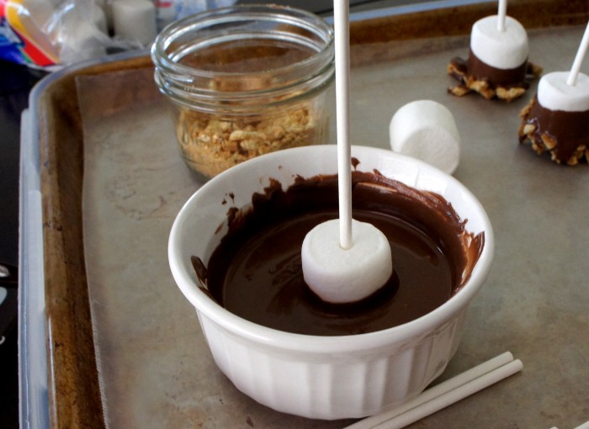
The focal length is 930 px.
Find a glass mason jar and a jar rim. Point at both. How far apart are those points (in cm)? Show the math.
Glass mason jar: at (246, 82), depth: about 37.0 cm
Jar rim: at (237, 16), depth: about 42.1 cm
Gap across the image: about 3.8 cm
Depth gap = 42.1 - 37.0 = 5.1 cm
Distance = sqrt(gap across the image^2 + depth gap^2) = sqrt(3.8^2 + 5.1^2) = 6.4 cm
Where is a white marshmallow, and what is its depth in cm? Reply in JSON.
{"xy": [345, 263], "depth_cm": 28.4}
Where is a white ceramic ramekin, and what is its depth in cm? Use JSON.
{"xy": [322, 357], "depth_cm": 26.1}
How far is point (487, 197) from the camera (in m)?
0.376
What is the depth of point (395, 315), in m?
0.287
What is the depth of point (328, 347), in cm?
25.7
